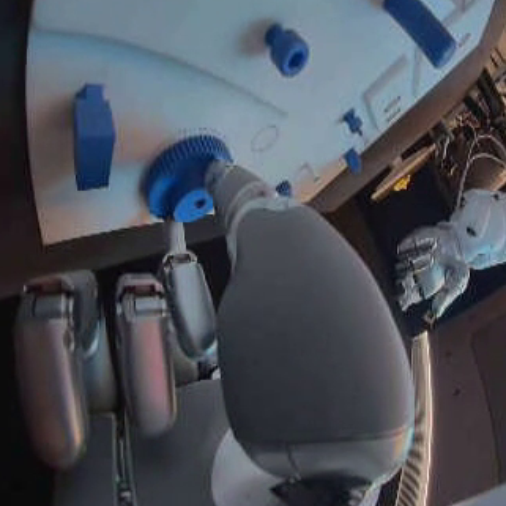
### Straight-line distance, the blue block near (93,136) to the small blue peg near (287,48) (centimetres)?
6.7

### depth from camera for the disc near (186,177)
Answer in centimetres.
12.3

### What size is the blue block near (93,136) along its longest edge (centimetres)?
3.2

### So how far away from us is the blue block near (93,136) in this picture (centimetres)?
5.2

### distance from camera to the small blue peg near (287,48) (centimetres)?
5.9

